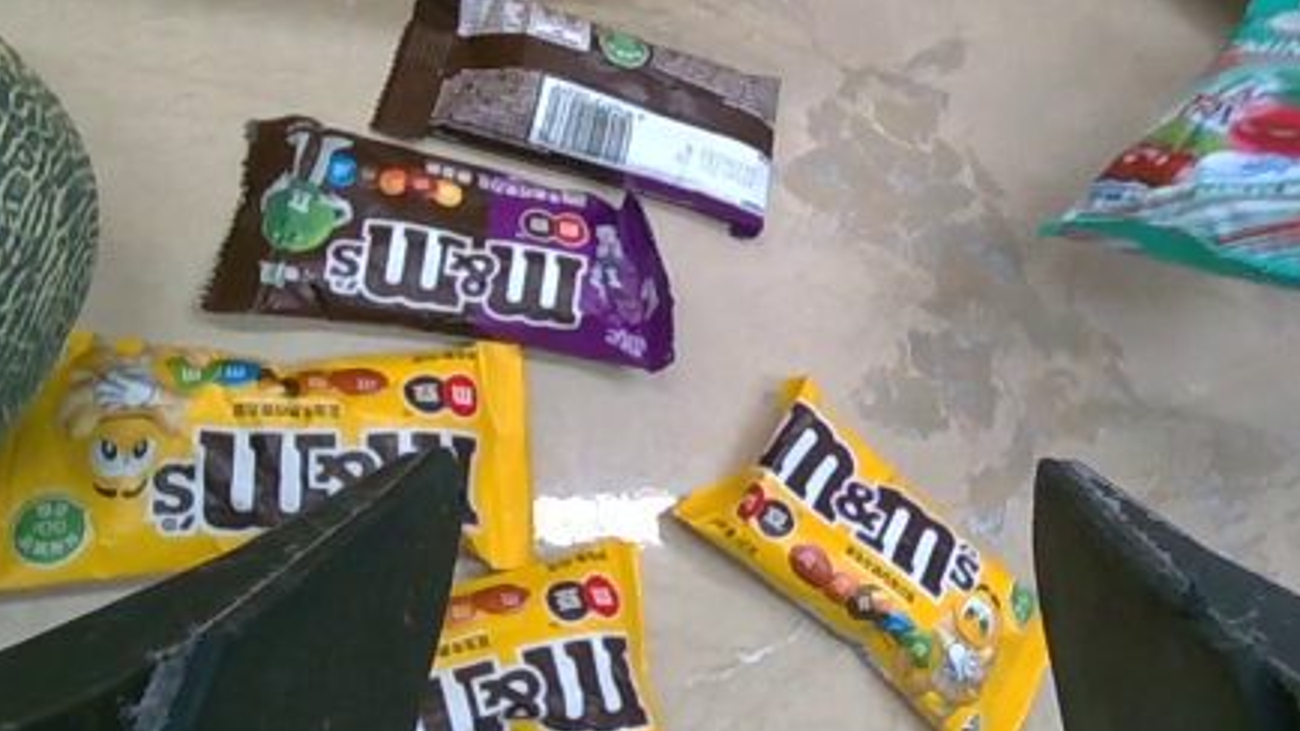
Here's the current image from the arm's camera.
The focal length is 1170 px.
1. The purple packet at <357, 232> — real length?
121 mm
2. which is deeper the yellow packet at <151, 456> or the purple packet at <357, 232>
The purple packet
